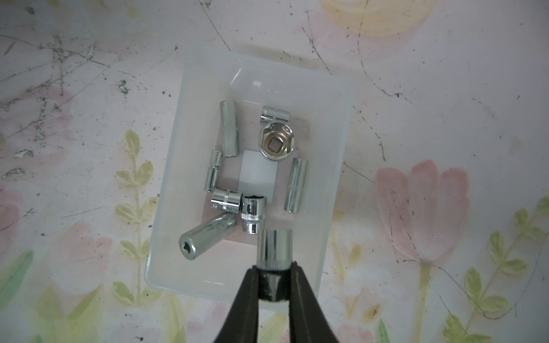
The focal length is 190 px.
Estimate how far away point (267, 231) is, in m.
0.094
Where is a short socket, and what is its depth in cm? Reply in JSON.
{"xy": [254, 203], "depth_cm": 16.9}
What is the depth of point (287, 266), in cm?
9.0
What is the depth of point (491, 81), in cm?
20.6
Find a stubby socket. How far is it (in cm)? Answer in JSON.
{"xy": [212, 177], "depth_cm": 18.1}
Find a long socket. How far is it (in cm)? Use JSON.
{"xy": [208, 233], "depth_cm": 15.6}
